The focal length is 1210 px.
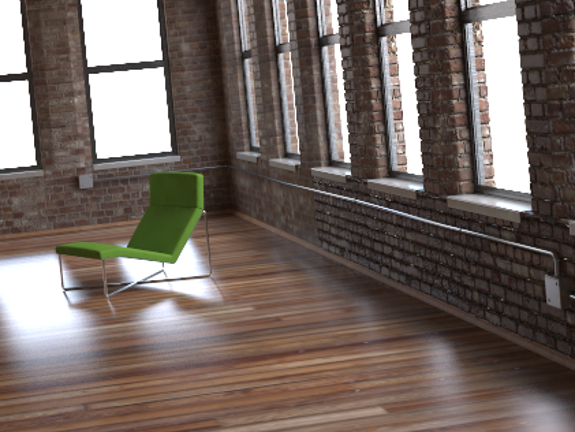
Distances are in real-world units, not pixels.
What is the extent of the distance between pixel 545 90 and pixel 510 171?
973mm

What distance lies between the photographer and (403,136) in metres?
8.14

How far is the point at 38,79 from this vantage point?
500 inches

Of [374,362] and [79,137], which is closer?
[374,362]

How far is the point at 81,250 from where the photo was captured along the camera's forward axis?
8.73 m

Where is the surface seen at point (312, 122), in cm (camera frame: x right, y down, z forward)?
(20, -76, 989)

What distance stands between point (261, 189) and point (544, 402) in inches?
267

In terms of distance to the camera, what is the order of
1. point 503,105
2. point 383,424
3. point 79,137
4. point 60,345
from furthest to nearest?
point 79,137, point 60,345, point 503,105, point 383,424

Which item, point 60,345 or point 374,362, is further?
point 60,345

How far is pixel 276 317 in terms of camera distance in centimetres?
744

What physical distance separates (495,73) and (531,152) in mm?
848

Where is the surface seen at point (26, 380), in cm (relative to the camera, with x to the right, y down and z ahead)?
(-137, 87, 633)

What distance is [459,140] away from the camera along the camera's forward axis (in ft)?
23.0

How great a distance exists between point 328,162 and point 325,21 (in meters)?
1.14

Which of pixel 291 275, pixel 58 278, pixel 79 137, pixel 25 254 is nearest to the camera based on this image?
pixel 291 275

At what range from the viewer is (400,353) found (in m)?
6.30

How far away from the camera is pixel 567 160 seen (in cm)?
566

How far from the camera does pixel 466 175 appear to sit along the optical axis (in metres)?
7.05

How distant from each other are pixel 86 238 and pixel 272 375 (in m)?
6.42

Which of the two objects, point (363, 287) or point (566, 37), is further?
point (363, 287)

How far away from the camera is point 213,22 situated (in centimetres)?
1307

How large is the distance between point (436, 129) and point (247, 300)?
1835mm

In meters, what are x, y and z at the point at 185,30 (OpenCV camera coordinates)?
(-1.11, -2.01, 13.00)
